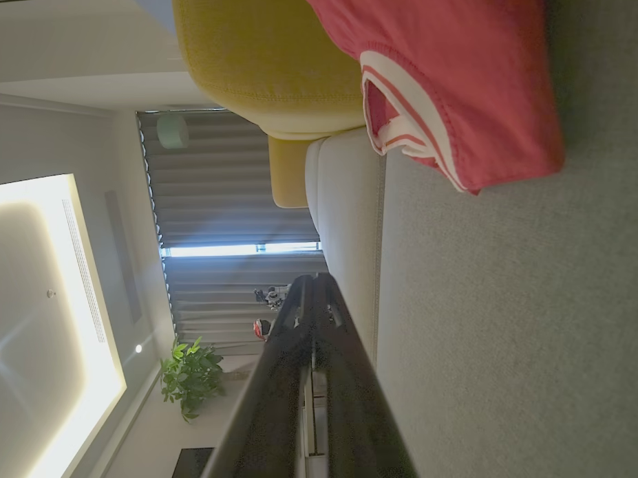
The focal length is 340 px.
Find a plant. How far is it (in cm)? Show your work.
Position in the image: (189, 370)
Edge pixels: (164, 396), (215, 353)
Apparent span = sqrt((215 - 164)^2 + (396 - 353)^2) = 67 px
Physical span ≈ 71.4 cm
Distance from the camera = focal length * physical span / apparent span = 340 * 71.4 / 67 = 362.3 cm
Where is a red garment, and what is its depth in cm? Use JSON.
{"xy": [443, 40], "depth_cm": 14.6}
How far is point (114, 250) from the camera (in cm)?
357.8
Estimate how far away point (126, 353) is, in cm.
376.1
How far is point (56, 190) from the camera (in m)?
2.777
